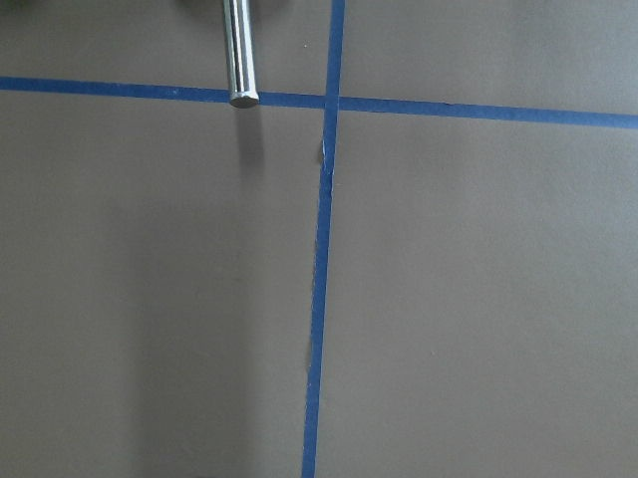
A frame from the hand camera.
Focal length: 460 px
Quick one: depth of the spot at pixel (x=561, y=51)? ~13.9 in.
Please estimate how far the spot at pixel (x=315, y=289) lies from the spot at pixel (x=157, y=316). ~4.8 in.
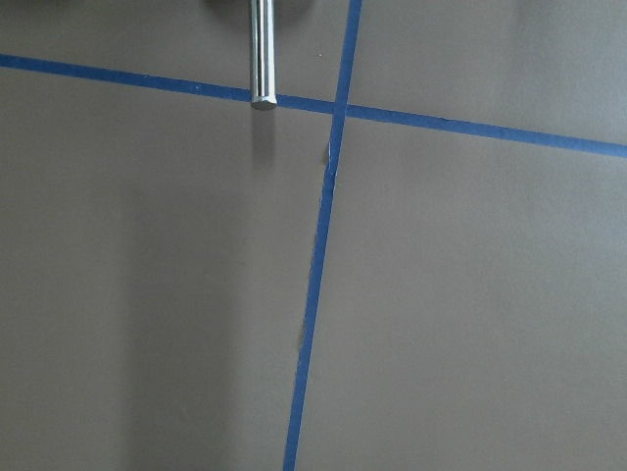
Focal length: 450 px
Quick one: depth of the spot at pixel (x=525, y=90)? ~15.0 in.
Please estimate how far the spot at pixel (x=225, y=102) lies from the spot at pixel (x=51, y=130). ~5.7 in.
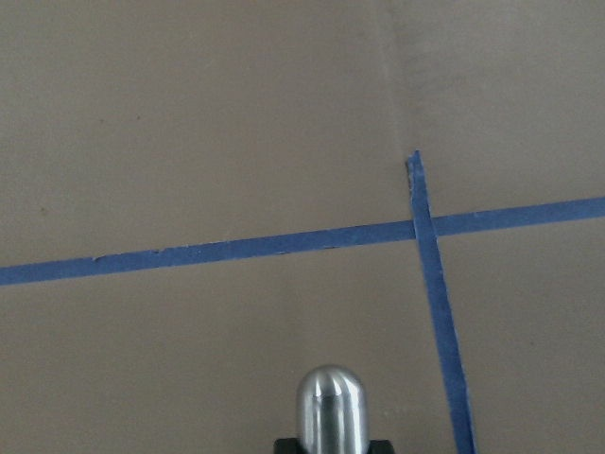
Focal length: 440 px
Quick one: depth of the spot at pixel (x=40, y=343)? ~8.5 in.
Please estimate how far the spot at pixel (x=486, y=424) lies from the spot at pixel (x=554, y=337). ~2.0 in.
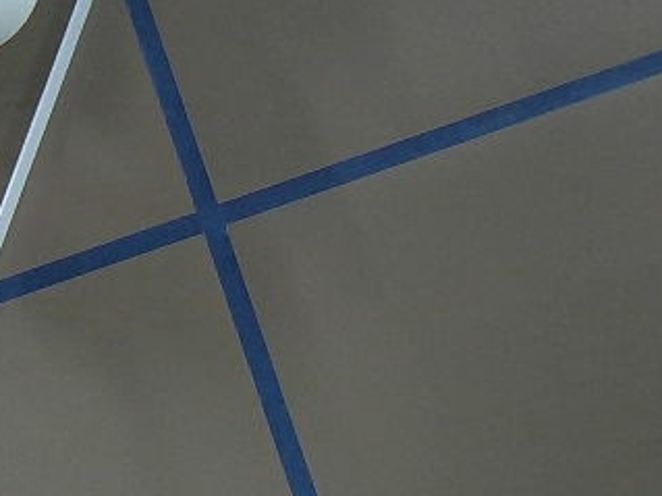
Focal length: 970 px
Quick one: depth of the spot at pixel (x=499, y=81)? ~17.0 in.
Please estimate how far the spot at pixel (x=474, y=223) lies from the spot at pixel (x=308, y=119). ~3.4 in.
